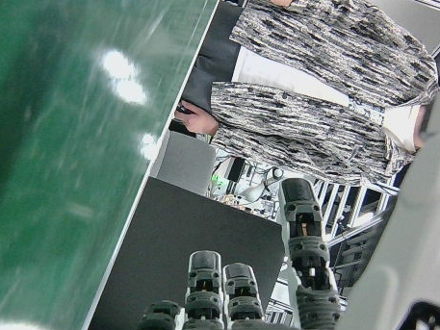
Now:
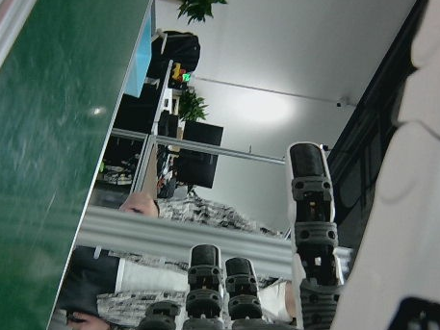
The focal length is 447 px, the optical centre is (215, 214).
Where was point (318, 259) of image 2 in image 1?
moved
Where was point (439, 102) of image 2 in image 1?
moved
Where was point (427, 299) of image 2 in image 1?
on the gripper
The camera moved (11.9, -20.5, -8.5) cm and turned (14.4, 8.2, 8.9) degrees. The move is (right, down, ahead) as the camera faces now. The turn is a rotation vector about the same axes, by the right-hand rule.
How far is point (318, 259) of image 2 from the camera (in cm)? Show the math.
Same point in image 1: it moved, so can't triangulate
Estimated depth ~ 18.0 cm
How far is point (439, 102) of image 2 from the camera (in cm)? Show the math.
Same point in image 1: it moved, so can't triangulate
Estimated depth ~ 7.6 cm
